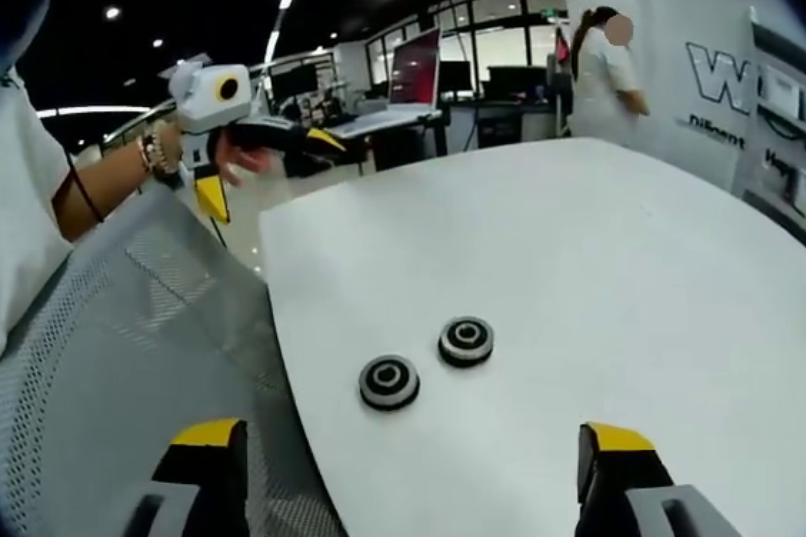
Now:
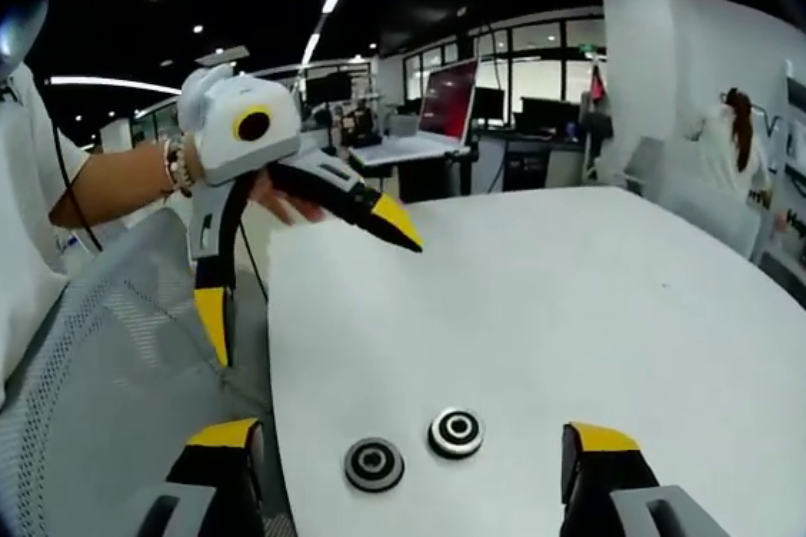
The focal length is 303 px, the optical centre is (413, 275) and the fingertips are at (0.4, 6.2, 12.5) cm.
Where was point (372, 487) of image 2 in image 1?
[388, 403]
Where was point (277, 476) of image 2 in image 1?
[291, 410]
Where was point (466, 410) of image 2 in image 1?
[473, 319]
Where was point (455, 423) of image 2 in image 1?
[463, 330]
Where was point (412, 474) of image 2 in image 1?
[427, 386]
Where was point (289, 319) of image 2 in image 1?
[285, 270]
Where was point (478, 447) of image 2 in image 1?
[489, 353]
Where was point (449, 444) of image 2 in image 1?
[459, 350]
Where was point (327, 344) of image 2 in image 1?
[327, 287]
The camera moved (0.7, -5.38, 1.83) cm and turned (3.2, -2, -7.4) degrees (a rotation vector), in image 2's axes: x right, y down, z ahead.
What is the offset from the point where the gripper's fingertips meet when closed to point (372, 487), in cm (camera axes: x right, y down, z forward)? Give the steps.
Match in image 1: (388, 403)
Lens distortion: too large to triangulate
Depth ~ 17.6 cm
Right of the camera ~ -3.0 cm
Down from the camera ~ 15.1 cm
Offset = (right, down, depth) - fingertips = (-3.0, 15.1, 17.6) - (0.4, 6.2, 12.5) = (-3.4, 8.9, 5.1) cm
Would closing now pinch that exact spot? no
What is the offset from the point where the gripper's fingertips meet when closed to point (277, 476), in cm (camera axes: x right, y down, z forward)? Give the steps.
Match in image 1: (291, 410)
Lens distortion: too large to triangulate
Depth ~ 19.3 cm
Right of the camera ~ -11.3 cm
Down from the camera ~ 16.7 cm
Offset = (right, down, depth) - fingertips = (-11.3, 16.7, 19.3) - (0.4, 6.2, 12.5) = (-11.7, 10.5, 6.8) cm
Would closing now pinch that exact spot? no
